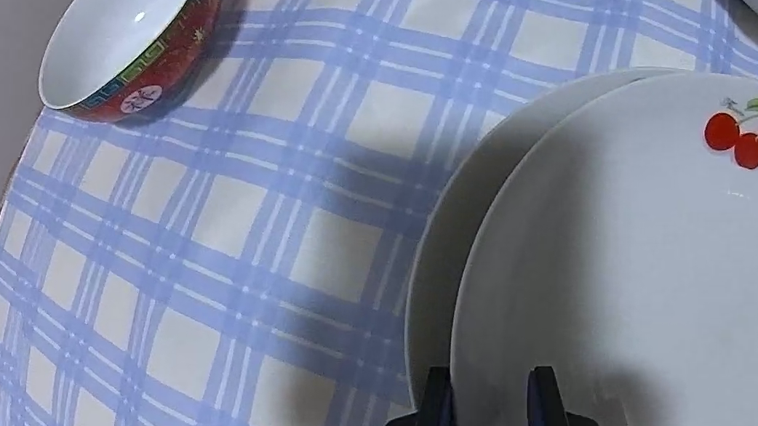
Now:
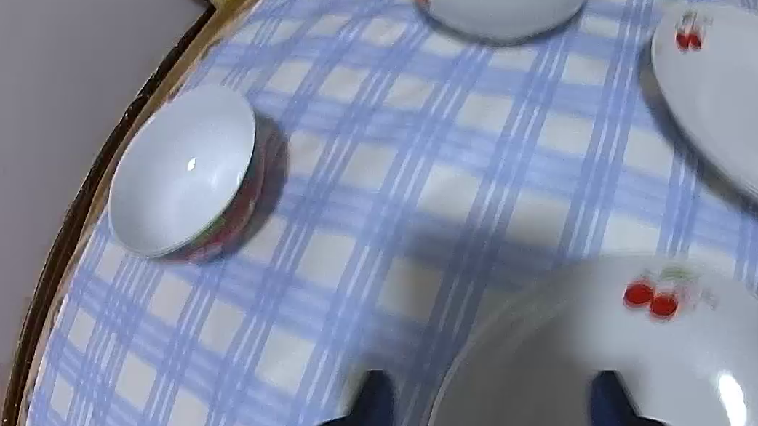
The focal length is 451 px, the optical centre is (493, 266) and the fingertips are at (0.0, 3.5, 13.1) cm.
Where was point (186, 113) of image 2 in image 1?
out of view
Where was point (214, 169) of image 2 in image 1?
[160, 5]
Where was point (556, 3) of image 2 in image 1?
out of view
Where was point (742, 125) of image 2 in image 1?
out of view
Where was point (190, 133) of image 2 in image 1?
out of view
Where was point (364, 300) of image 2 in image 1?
[331, 131]
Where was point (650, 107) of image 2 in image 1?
out of view
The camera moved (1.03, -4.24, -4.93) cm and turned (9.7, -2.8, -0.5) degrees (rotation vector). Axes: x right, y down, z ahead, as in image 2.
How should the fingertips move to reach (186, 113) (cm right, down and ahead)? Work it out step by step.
In image 1: out of view, so can't triangulate
Depth ≈ 22.3 cm
Right of the camera ≈ -19.3 cm
Down from the camera ≈ -9.6 cm
Offset = (right, down, depth) − fingertips = (-19.3, -9.6, 22.3) − (0.0, 3.5, 13.1) = (-19.3, -13.1, 9.2) cm
Between the fingers? no
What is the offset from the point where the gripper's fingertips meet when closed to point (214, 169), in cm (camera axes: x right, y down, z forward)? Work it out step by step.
In image 1: (160, 5)
Lens distortion: too large to triangulate
Depth ≈ 24.8 cm
Right of the camera ≈ -18.2 cm
Down from the camera ≈ -6.3 cm
Offset = (right, down, depth) − fingertips = (-18.2, -6.3, 24.8) − (0.0, 3.5, 13.1) = (-18.2, -9.8, 11.7) cm
Between the fingers? no
